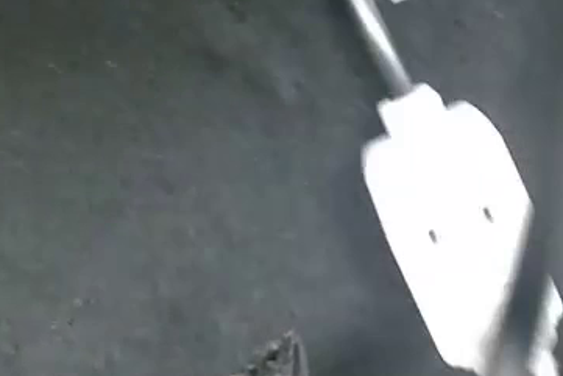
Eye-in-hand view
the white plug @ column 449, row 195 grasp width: 33 mm
